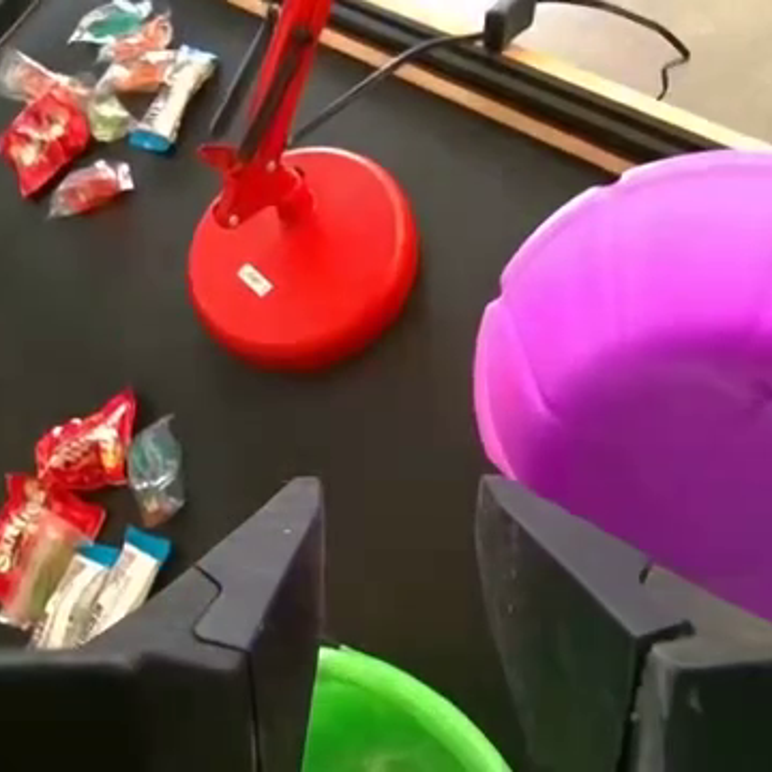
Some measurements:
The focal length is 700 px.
To face the green basket at pixel (361,738) head-on, the arm should shift in its camera frame down.
The horizontal offset in the image from the tool tip to the green basket at pixel (361,738) is 3 millimetres left.
In the pointing direction, the distance still to close between the jaws and the green basket at pixel (361,738) is 153 millimetres.
Given the purple basket at pixel (747,363) and the red candy at pixel (80,451), the closer one to the gripper is the purple basket.
